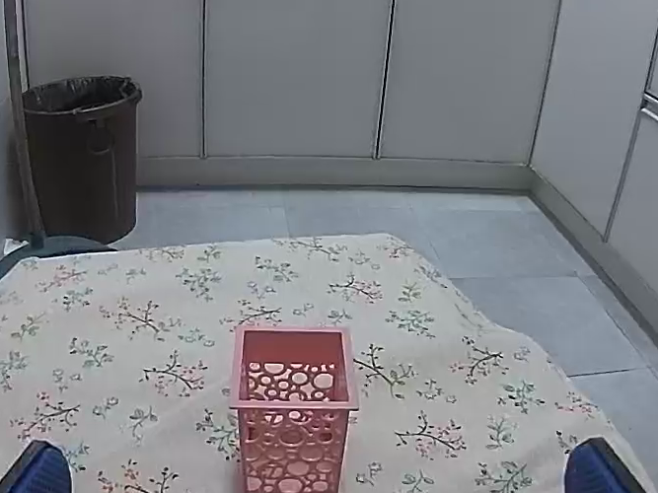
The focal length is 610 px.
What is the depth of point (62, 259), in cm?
65.0
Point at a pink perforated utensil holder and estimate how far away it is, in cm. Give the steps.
Pixel: (297, 405)
Edge pixels: (235, 411), (348, 415)
Size in pixels = √((348 − 235)² + (415 − 411)²) = 113 px
Physical size ≈ 6.9 cm
Depth = focal length × physical size ÷ size in pixels = 610 × 6.9 ÷ 113 = 37.2 cm
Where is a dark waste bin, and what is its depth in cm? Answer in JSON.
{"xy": [77, 120], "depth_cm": 100.5}
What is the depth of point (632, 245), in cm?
107.5
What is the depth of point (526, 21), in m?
1.275
